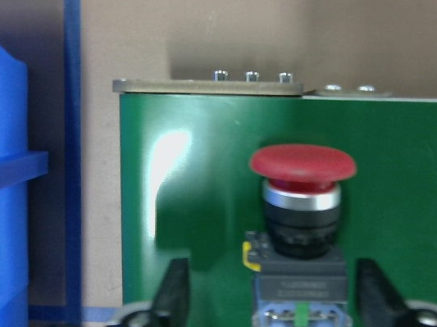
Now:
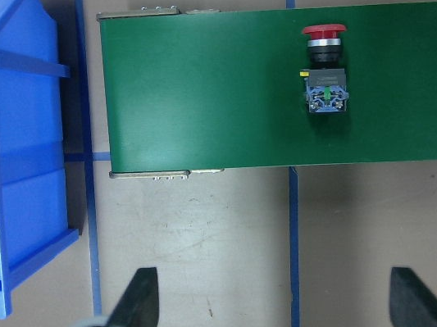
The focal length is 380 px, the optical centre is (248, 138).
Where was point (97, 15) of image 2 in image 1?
[117, 83]
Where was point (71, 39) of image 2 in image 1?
[54, 100]
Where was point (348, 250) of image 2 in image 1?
out of view
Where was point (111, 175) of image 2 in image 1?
out of view
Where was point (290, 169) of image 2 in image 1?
out of view
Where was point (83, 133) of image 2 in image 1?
[66, 271]
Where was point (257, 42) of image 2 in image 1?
out of view
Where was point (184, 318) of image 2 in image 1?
out of view
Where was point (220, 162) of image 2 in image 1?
out of view
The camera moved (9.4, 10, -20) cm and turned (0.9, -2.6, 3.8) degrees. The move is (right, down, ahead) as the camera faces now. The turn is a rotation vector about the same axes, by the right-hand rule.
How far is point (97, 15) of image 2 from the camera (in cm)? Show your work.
In image 1: (117, 83)
Lens distortion: small
With the camera's turn undone = (117, 83) rotated by (-0.9, 2.6, -3.8) degrees = (133, 98)
Parallax in y = 98 − 15 = 83 px
Pixels from centre = 98 − 138 = -40 px
Depth = (focal length × move down − pixels from centre × move ahead) / parallax = (380 × 10 − (-40) × (-20)) / 83 = (3800 − 800) / 83 = 3000 / 83 = 36.1 cm
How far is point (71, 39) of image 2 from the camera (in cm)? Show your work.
In image 1: (54, 100)
Lens distortion: small
With the camera's turn undone = (54, 100) rotated by (-0.9, 2.6, -3.8) degrees = (74, 119)
Parallax in y = 119 − 39 = 80 px
Pixels from centre = 119 − 138 = -19 px
Depth = (focal length × move down − pixels from centre × move ahead) / parallax = (380 × 10 − (-19) × (-20)) / 80 = (3800 − 380) / 80 = 3420 / 80 = 42.8 cm
